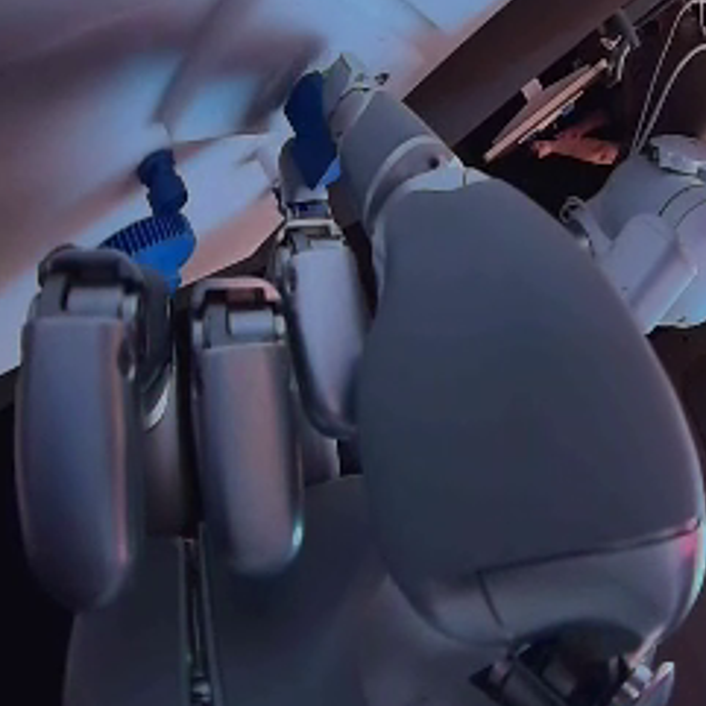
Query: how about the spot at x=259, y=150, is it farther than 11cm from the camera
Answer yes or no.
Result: Yes.
